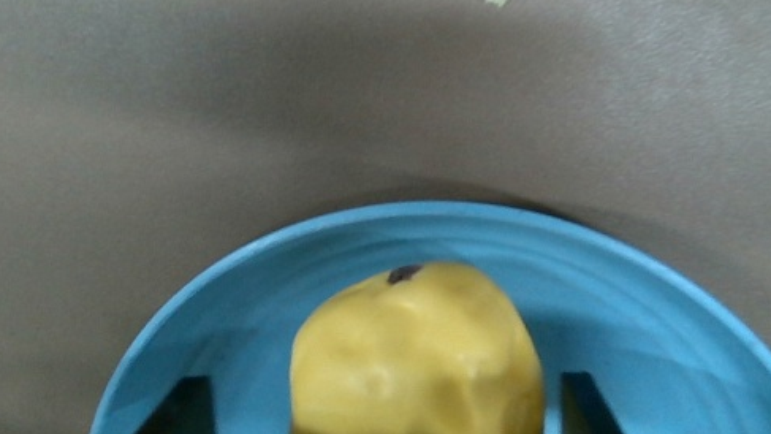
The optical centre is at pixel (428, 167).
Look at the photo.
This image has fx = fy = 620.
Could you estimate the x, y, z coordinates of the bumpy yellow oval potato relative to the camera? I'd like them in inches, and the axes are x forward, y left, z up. (4.7, 0.1, -1.7)
